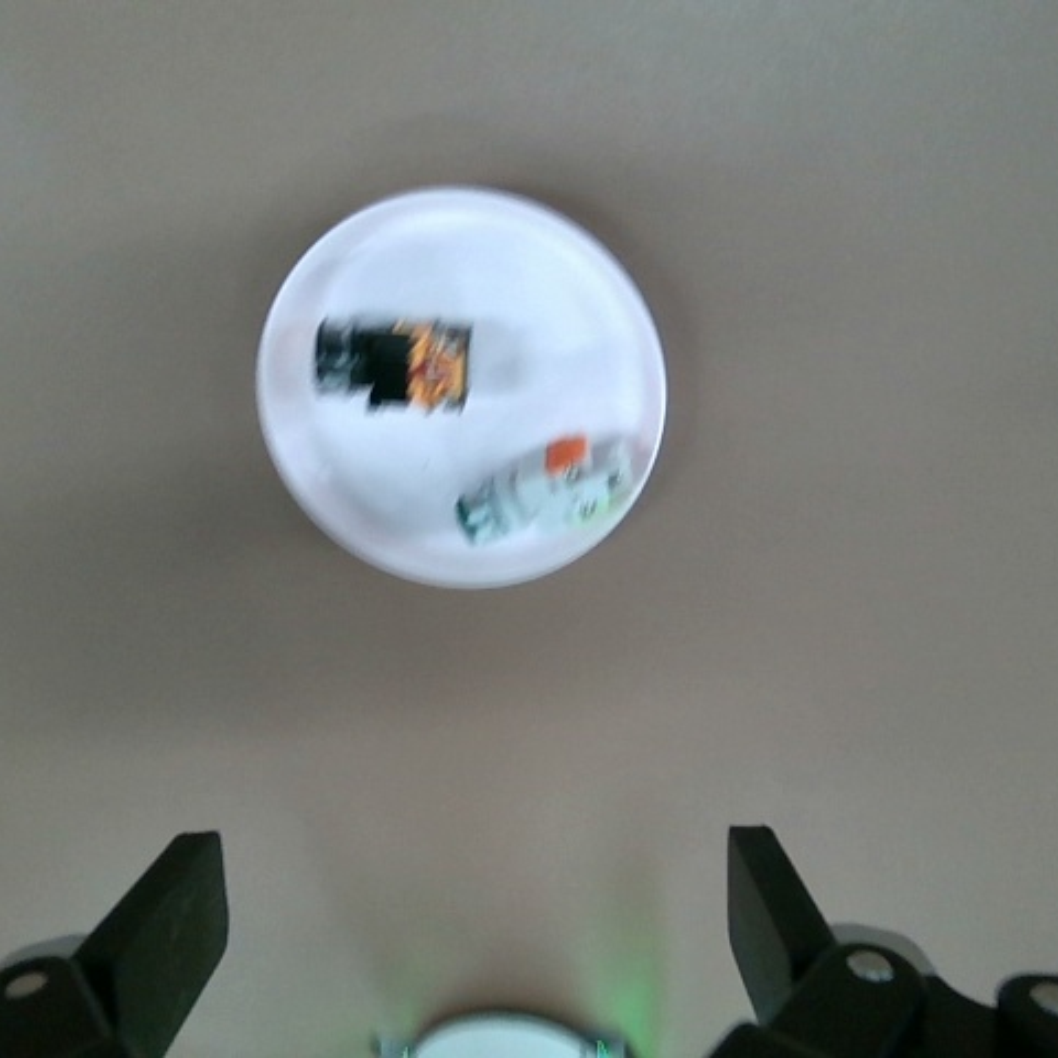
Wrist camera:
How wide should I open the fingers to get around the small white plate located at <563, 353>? 18.6 cm
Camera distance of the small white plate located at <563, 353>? 39.0 cm
